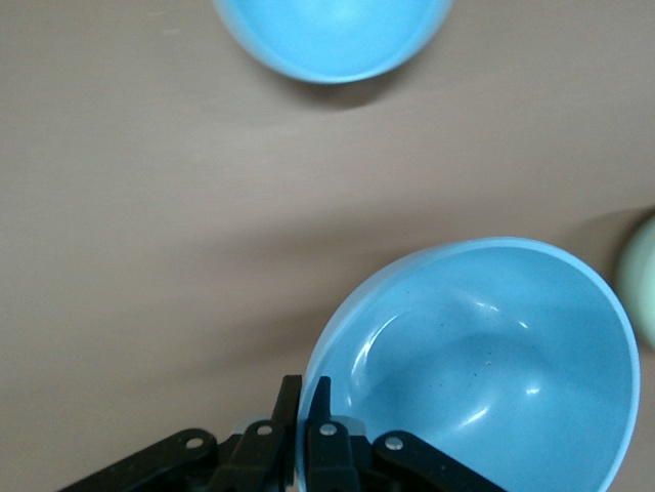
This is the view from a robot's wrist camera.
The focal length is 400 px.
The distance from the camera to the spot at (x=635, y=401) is 16 centimetres.
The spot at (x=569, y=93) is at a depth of 28 centimetres.
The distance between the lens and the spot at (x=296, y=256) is 30 centimetres.
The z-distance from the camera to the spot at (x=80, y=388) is 30 centimetres.
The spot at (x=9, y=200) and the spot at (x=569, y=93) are 41 centimetres apart.
